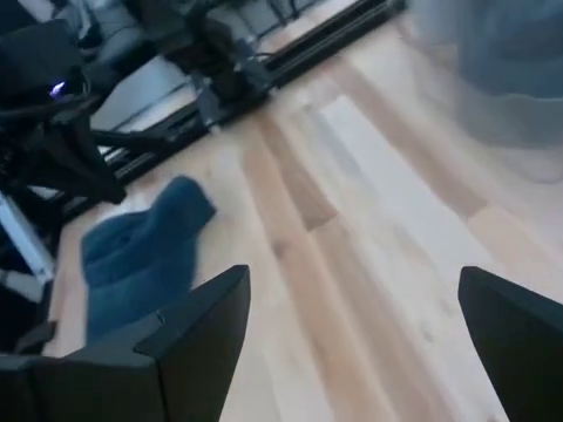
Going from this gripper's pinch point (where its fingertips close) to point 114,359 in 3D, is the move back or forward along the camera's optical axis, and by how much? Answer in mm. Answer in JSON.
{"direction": "back", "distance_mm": 48}

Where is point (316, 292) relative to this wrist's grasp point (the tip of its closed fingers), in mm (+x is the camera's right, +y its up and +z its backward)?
(13, -59, -260)

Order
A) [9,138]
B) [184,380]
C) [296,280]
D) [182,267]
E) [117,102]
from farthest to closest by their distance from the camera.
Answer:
[117,102] → [182,267] → [296,280] → [9,138] → [184,380]

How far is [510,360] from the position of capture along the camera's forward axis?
0.08 m

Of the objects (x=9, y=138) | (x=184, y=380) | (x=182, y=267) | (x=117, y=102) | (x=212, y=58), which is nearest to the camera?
(x=184, y=380)

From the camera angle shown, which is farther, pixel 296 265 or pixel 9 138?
pixel 296 265

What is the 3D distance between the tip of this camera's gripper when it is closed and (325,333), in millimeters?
250

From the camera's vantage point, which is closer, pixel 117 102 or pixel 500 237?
pixel 500 237

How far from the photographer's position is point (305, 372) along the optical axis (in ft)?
1.07

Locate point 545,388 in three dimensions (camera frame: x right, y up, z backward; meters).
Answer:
(0.050, -0.034, -0.067)

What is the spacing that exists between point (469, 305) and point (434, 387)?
0.722 feet

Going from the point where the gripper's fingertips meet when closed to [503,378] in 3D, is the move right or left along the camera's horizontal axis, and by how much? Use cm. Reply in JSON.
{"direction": "right", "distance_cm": 2.9}

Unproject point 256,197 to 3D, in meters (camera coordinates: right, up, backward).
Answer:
(-0.030, 0.017, -0.489)

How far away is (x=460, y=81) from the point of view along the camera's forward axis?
0.44 metres

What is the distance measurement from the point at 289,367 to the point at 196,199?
235 millimetres

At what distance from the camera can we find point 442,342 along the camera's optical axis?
0.29 meters

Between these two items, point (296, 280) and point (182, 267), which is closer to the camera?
point (296, 280)

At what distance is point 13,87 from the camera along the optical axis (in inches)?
11.22

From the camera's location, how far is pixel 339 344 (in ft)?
1.07

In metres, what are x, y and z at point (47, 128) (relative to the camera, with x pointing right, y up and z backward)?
(-0.174, 0.062, -0.304)

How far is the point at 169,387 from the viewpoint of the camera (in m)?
0.06

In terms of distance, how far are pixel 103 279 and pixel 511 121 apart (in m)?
0.48

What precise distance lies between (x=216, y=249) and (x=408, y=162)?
0.24 meters

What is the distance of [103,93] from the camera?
0.36 metres

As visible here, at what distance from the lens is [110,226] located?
51.4 cm

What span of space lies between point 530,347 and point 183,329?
2.66 inches

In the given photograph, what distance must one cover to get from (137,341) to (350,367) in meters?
0.28
